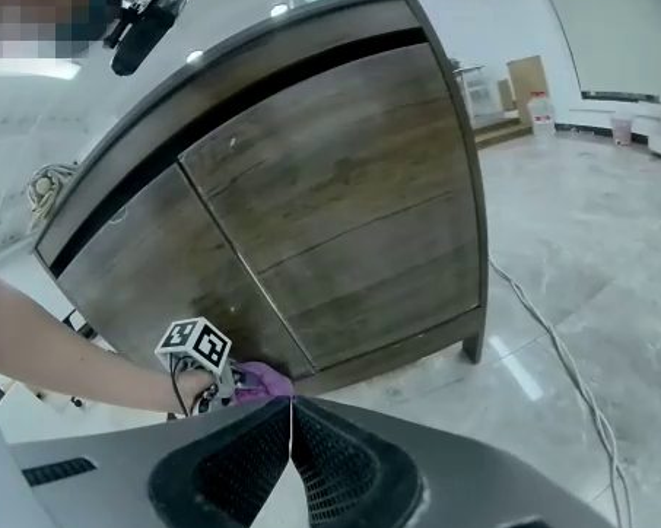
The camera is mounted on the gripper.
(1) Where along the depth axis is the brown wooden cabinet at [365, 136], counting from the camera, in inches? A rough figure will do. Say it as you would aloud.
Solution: eleven inches
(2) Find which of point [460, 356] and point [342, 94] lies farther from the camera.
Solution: point [460, 356]
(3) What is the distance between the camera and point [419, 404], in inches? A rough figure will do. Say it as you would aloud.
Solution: nineteen inches
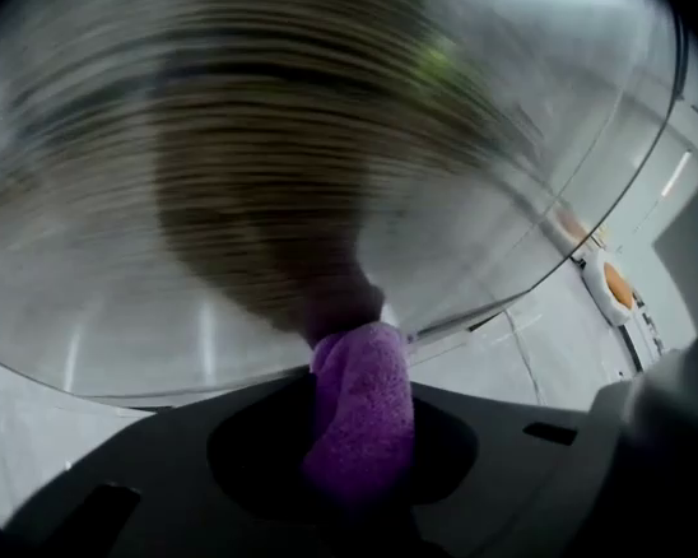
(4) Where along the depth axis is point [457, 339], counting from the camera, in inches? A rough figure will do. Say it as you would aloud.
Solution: nineteen inches
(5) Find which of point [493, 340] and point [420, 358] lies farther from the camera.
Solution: point [493, 340]
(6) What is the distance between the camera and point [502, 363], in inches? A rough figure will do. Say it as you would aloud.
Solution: nineteen inches
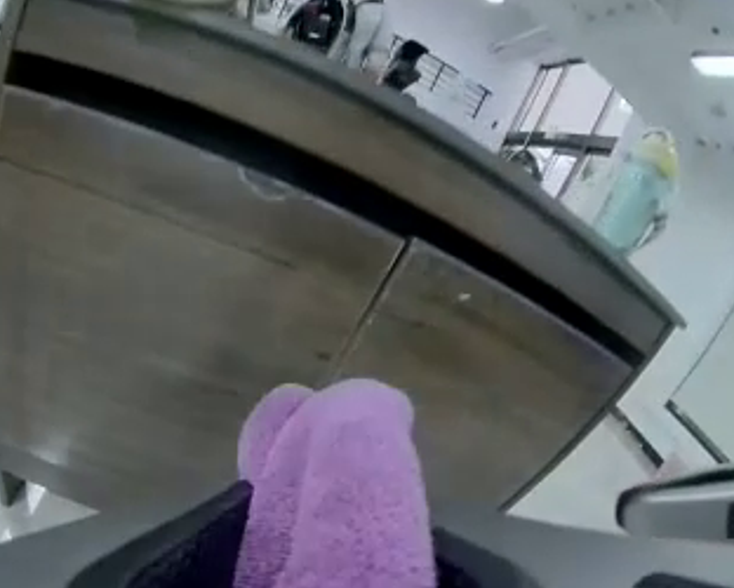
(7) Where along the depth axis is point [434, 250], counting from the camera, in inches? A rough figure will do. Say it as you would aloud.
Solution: twelve inches
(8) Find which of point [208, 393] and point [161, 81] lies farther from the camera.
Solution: point [208, 393]
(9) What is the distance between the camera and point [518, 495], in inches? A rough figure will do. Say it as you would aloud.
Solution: twenty inches
